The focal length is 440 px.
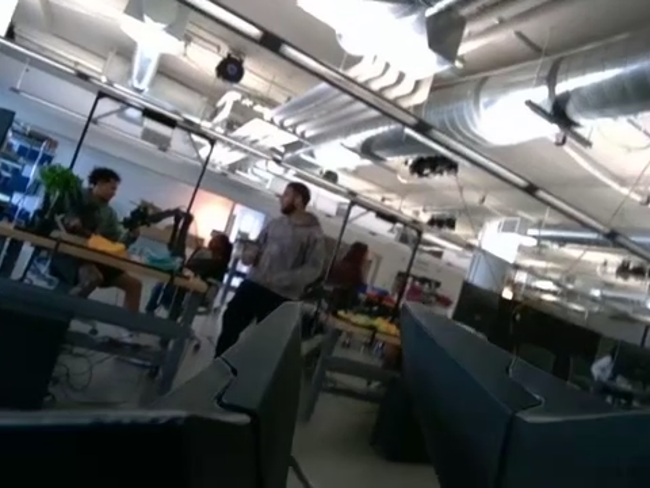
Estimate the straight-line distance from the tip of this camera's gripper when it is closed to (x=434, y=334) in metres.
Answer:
0.03

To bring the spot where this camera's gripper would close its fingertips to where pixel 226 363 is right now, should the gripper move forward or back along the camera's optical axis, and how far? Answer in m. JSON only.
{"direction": "back", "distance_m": 0.038}

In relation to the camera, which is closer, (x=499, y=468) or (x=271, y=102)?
(x=499, y=468)

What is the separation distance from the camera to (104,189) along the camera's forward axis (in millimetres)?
3190

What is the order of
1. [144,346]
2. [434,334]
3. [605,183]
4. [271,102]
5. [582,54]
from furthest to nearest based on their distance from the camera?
[271,102] → [605,183] → [144,346] → [582,54] → [434,334]

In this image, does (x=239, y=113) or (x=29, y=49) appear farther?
(x=239, y=113)

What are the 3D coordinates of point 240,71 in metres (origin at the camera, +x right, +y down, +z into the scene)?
(-0.884, -1.797, 4.554)

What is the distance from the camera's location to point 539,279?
201.30 inches

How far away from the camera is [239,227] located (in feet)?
16.09

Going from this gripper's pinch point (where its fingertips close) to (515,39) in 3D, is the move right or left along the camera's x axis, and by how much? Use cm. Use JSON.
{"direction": "right", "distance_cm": 125.8}

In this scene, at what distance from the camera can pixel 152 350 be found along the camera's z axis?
10.207 ft

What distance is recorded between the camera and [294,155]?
17.834 ft

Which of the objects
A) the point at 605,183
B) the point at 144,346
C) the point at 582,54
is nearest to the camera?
the point at 582,54

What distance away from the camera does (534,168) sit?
4.23 metres

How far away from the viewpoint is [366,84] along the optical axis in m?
3.40

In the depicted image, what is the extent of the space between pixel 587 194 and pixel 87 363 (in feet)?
15.28

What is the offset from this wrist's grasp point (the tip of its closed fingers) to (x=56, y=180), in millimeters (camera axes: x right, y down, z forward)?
(-1716, -420, 2628)

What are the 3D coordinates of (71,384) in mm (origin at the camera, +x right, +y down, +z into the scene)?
(-1658, 915, 2801)

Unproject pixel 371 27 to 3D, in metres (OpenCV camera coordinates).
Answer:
(0.284, -1.321, 2.688)

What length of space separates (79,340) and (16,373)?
36.4 centimetres

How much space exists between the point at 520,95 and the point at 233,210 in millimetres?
3123

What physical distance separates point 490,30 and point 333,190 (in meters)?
2.79

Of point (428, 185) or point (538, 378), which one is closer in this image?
point (538, 378)

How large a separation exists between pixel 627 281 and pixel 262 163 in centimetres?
430.4

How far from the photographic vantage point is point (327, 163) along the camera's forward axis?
549.8cm

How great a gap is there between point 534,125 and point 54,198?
3188 millimetres

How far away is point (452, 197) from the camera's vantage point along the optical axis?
5.46 metres
